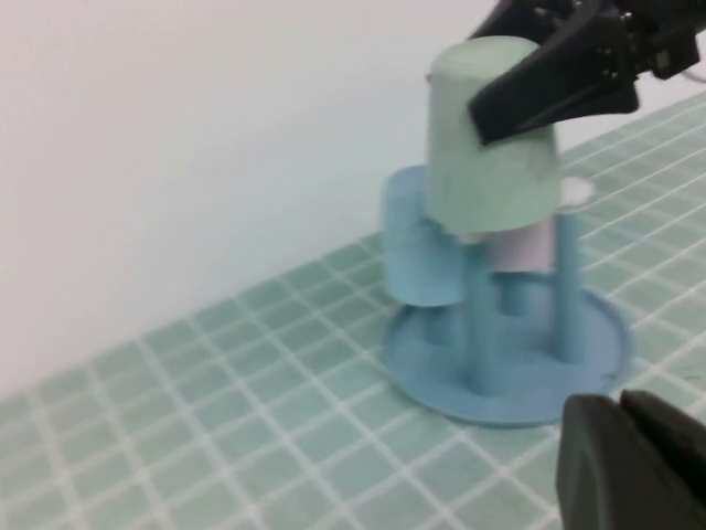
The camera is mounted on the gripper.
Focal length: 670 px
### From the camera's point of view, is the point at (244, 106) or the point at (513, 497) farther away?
the point at (244, 106)

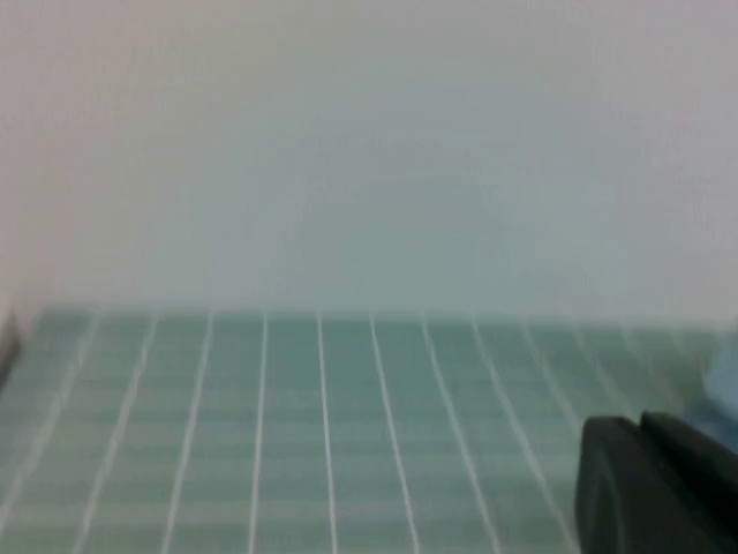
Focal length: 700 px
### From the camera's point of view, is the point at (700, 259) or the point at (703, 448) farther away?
the point at (700, 259)

